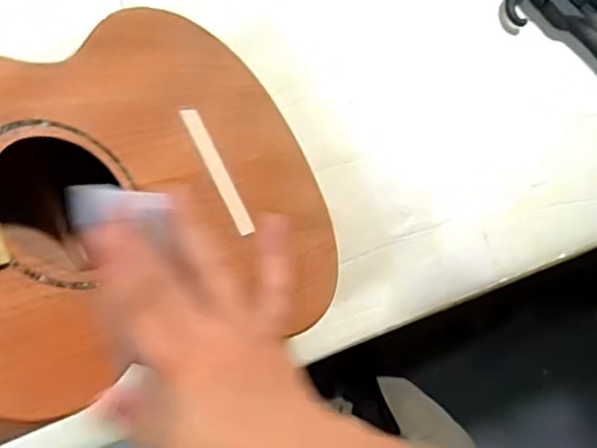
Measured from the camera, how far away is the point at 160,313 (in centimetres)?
27.5

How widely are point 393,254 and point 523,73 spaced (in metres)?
0.210

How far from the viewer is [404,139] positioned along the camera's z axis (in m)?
0.515

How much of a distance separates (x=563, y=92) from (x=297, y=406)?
0.404 metres

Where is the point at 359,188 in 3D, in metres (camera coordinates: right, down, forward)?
(0.054, -0.031, 0.505)

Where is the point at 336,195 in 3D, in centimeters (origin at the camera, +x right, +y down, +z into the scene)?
(3.4, -2.5, 50.4)

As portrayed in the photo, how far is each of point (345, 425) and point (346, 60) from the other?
1.112ft

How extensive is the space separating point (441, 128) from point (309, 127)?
12.1 cm

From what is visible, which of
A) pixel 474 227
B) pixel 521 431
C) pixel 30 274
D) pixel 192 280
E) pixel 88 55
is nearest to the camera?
pixel 30 274

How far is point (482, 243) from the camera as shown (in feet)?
1.650

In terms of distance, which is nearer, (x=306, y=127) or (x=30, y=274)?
(x=30, y=274)

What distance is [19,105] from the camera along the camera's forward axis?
11.11 inches

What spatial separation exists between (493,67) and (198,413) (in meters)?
0.420

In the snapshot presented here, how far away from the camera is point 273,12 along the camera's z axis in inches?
20.56

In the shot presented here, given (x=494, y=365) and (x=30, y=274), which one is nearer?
(x=30, y=274)

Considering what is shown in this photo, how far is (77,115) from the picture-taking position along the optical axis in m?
0.306

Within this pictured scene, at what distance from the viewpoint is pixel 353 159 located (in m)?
0.509

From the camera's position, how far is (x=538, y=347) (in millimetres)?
1264

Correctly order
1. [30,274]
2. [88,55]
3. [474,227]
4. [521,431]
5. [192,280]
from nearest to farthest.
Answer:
[30,274] → [192,280] → [88,55] → [474,227] → [521,431]

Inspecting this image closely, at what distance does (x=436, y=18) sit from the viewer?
1.745 feet

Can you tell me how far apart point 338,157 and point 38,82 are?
0.270 metres

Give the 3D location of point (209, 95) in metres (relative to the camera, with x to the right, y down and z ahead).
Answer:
(-0.059, -0.086, 0.394)

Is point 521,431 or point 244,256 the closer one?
point 244,256
